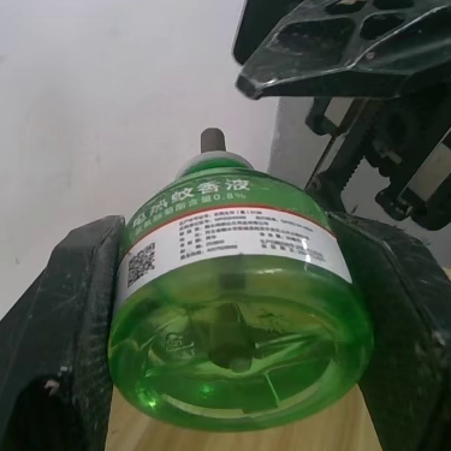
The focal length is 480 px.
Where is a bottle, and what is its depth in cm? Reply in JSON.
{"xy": [241, 297], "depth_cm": 6.7}
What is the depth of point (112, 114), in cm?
33.0
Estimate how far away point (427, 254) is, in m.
0.073
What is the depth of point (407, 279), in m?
0.067
